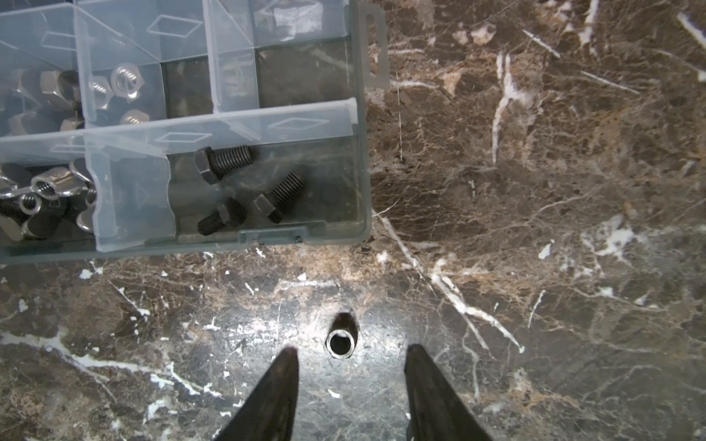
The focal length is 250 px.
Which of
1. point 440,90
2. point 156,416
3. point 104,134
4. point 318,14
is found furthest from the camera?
point 156,416

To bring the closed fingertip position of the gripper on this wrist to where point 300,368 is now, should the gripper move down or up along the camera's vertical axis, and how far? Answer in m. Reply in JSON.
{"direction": "down", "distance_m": 0.056}

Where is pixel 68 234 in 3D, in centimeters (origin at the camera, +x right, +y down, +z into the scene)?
(-22.5, 1.1, 19.6)

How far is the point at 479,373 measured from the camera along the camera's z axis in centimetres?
18.0

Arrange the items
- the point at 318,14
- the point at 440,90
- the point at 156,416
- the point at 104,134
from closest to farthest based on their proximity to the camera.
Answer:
the point at 104,134, the point at 318,14, the point at 440,90, the point at 156,416

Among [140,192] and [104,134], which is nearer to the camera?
[104,134]

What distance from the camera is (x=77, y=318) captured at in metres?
0.201

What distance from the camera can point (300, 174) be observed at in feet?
0.603

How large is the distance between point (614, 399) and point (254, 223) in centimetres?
28.3

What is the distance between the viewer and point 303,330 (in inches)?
7.41

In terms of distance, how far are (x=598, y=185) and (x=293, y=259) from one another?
0.722 feet

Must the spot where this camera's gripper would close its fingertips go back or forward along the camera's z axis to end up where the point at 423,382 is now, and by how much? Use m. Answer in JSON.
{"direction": "back", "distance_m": 0.020}

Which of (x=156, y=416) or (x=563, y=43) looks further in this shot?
(x=156, y=416)

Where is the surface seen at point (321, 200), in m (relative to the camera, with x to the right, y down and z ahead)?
(-0.022, -0.013, 0.183)

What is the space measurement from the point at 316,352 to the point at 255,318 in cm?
5.3

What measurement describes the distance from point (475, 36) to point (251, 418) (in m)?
0.228

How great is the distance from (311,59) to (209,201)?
12.4cm

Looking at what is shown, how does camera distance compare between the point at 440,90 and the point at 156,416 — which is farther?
the point at 156,416

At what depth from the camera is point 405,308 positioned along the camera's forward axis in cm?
18.2

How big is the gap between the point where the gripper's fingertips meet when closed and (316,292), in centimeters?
9.5

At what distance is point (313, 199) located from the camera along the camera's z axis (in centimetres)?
18.3

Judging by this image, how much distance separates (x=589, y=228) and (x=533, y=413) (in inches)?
5.12

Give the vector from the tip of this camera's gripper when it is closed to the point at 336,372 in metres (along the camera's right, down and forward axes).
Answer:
(-0.012, 0.058, 0.093)

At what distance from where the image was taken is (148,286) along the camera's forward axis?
196 mm

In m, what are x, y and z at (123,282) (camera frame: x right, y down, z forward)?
(-0.182, 0.047, 0.197)

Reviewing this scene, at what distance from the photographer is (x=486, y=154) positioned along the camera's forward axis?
6.86 inches

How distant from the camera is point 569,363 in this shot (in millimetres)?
175
